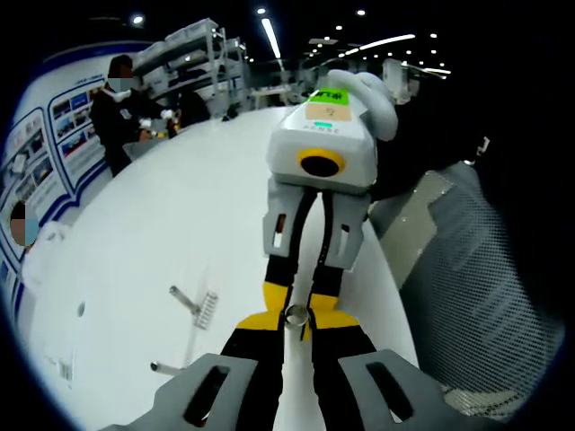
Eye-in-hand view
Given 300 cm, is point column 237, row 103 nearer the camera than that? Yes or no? Yes.
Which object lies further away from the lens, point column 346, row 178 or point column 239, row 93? Point column 239, row 93.
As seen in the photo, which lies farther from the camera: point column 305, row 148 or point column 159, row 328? Point column 159, row 328.
